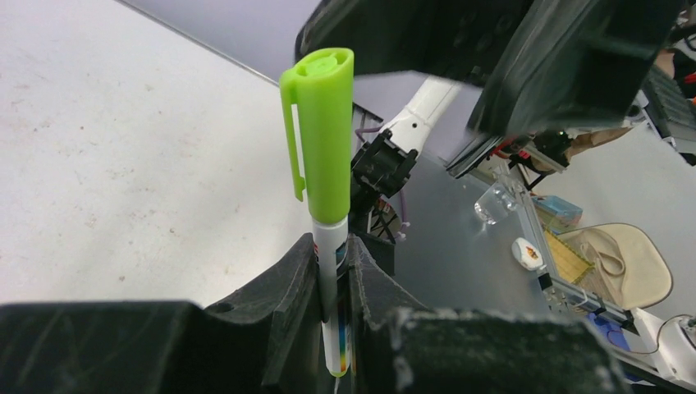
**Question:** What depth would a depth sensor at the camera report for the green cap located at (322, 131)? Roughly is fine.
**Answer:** Approximately 7 centimetres

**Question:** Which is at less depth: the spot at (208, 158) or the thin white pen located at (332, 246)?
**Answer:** The thin white pen located at (332, 246)

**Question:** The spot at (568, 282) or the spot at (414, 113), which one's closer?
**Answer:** The spot at (414, 113)

